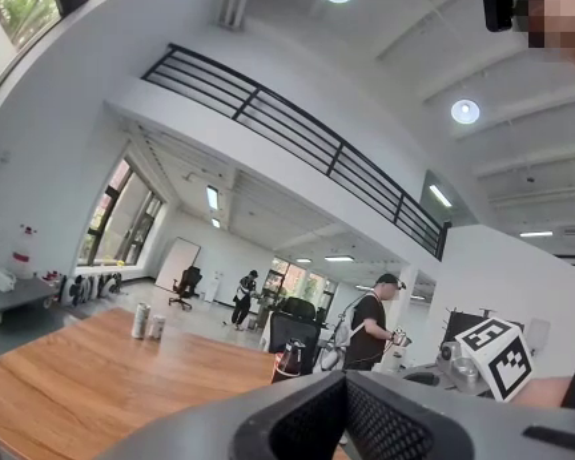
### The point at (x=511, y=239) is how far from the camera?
Approx. 218.5 cm

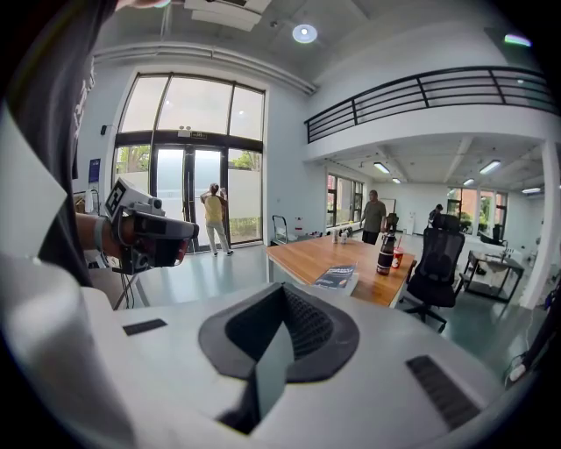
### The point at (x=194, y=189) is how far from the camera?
Approx. 260.5 cm

